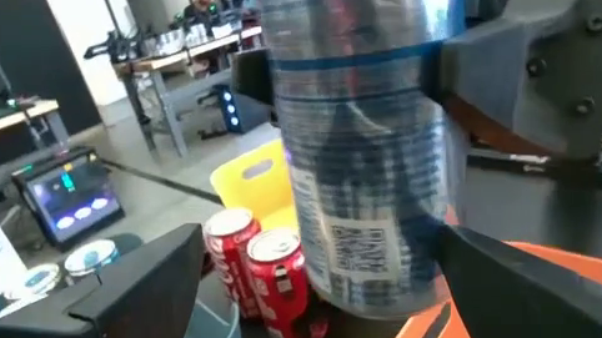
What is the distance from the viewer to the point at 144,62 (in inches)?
132.08

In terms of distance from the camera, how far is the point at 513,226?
53.8 cm

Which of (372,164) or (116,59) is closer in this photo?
(372,164)

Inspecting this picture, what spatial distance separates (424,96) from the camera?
0.093 m

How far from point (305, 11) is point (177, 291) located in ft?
0.226

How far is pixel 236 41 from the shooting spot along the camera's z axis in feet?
13.687

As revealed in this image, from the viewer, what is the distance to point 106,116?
4613 millimetres

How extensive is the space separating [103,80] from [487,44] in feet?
16.719

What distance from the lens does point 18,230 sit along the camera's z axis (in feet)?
8.287

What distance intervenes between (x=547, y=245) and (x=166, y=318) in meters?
0.528

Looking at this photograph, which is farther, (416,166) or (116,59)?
(116,59)

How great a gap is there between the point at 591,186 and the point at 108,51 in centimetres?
385.5

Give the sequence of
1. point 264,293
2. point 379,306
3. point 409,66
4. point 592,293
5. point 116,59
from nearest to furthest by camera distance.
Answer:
point 592,293 < point 409,66 < point 379,306 < point 264,293 < point 116,59

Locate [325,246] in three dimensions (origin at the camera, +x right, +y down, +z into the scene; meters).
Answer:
(0.006, 0.021, 0.110)

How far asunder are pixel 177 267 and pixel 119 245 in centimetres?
43.7

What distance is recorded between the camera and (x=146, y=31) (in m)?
3.665

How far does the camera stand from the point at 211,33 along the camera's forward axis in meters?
4.128

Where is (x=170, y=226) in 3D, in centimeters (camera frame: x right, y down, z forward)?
(-83.4, 36.7, 254.5)

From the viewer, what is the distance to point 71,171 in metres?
2.565

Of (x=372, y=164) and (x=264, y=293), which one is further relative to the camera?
(x=264, y=293)

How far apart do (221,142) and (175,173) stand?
2.043 ft

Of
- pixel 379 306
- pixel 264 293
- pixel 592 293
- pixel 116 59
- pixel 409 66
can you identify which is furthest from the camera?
pixel 116 59

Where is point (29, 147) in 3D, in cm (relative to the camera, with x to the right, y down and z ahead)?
(-193.8, -15.2, 279.1)
